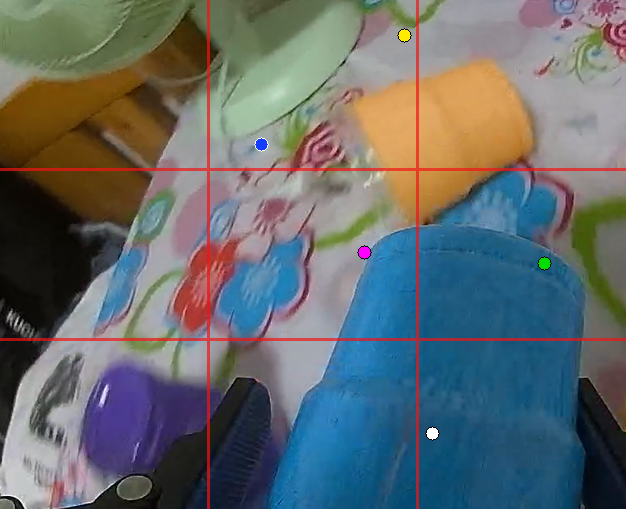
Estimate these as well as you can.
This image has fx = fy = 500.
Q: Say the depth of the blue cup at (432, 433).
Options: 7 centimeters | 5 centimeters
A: 7 centimeters
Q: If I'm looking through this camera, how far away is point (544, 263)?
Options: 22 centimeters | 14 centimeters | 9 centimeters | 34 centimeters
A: 9 centimeters
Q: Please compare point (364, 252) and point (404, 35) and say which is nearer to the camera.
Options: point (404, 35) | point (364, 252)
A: point (364, 252)
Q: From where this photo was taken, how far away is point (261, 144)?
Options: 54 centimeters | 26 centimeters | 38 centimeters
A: 38 centimeters
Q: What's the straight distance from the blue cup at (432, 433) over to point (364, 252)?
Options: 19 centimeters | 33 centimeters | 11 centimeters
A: 19 centimeters
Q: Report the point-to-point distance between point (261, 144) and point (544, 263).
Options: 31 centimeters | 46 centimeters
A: 31 centimeters
